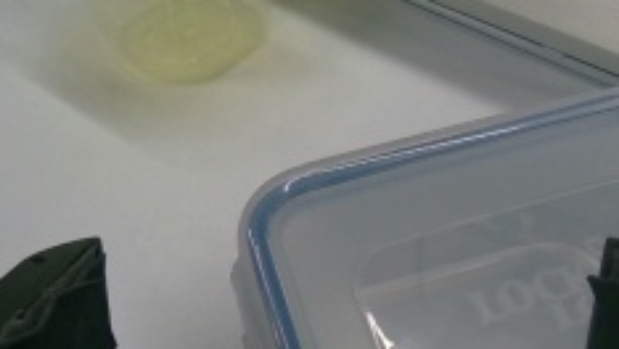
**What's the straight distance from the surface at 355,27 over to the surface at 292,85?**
~0.051 m.

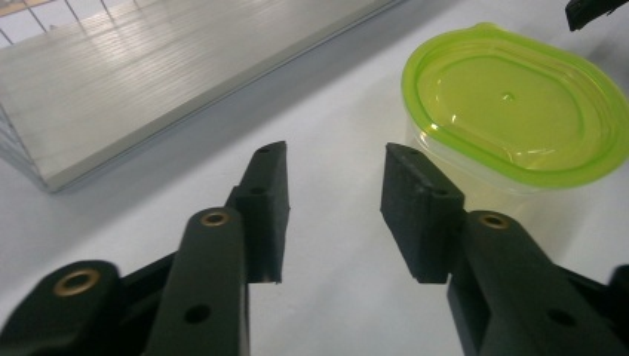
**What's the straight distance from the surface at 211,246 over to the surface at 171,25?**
~0.263 m.

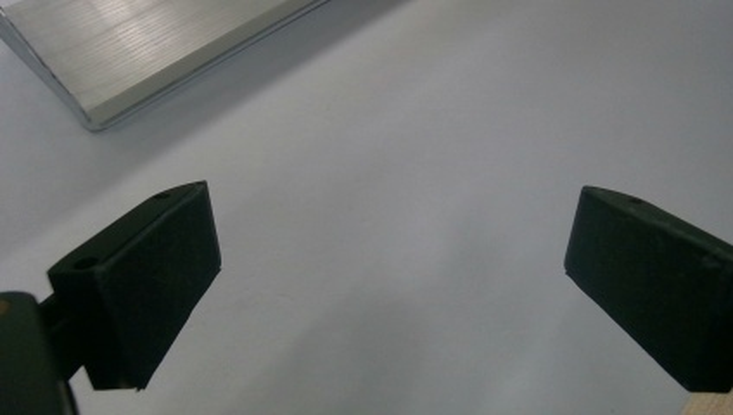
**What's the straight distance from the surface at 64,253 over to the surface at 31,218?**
~0.031 m.

